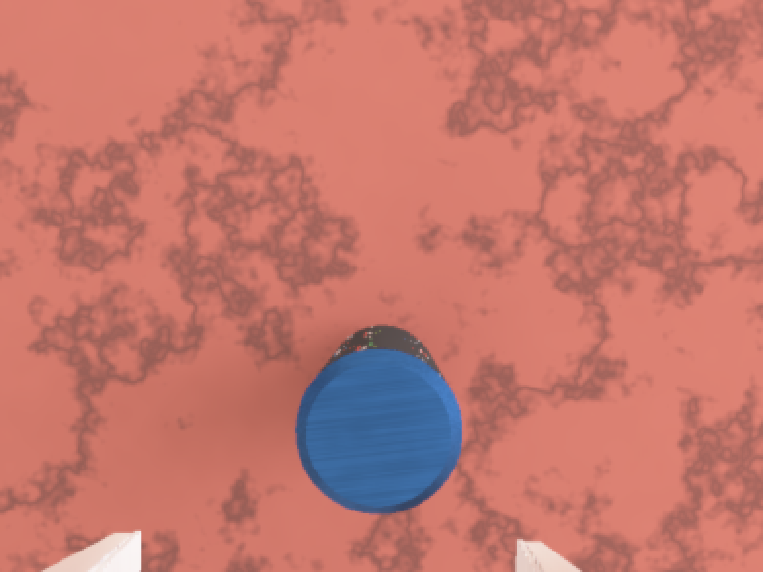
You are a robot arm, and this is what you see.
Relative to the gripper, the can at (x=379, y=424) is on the right.
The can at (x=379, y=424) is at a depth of 21.8 cm.
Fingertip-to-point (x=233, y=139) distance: 24.6 cm.
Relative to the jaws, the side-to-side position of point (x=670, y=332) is 15.4 cm to the right.
